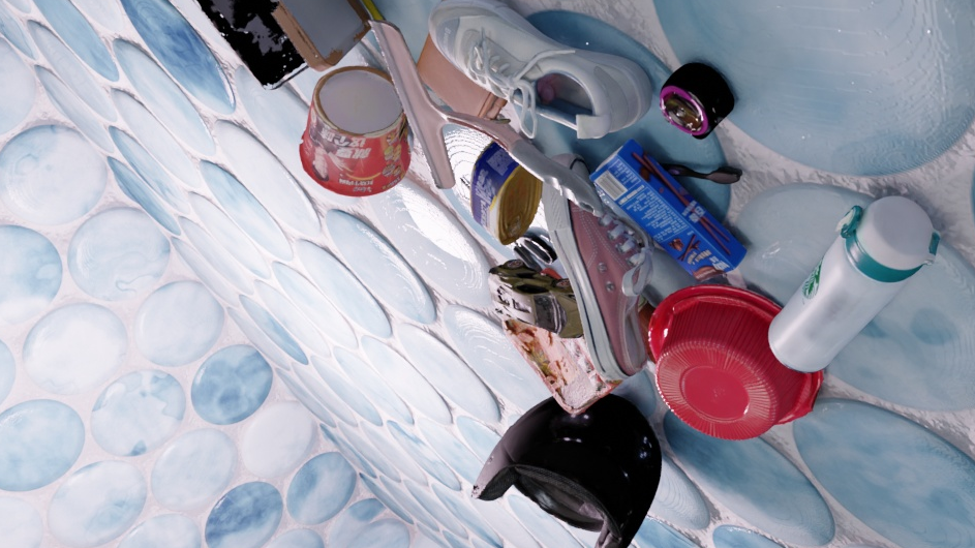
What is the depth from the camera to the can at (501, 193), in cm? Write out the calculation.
Edges: (472, 168), (533, 221)
Physical span across the view ≈ 9.1 cm
Apparent span = √((533 - 472)² + (221 - 168)²) = 81 px
Focal length ≈ 950 px
Depth = focal length · physical span / apparent span = 950 · 9.1 / 81 = 106.7 cm
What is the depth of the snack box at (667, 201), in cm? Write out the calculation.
Edges: (607, 158), (734, 270)
Physical span across the view ≈ 16.5 cm
Apparent span = √((734 - 607)² + (270 - 158)²) = 169 px
Depth = focal length · physical span / apparent span = 950 · 16.5 / 169 = 92.8 cm
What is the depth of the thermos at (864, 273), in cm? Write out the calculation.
Edges: (921, 206), (773, 355)
Physical span across the view ≈ 17.6 cm
Apparent span = √((921 - 773)² + (355 - 206)²) = 210 px
Depth = focal length · physical span / apparent span = 950 · 17.6 / 210 = 79.6 cm
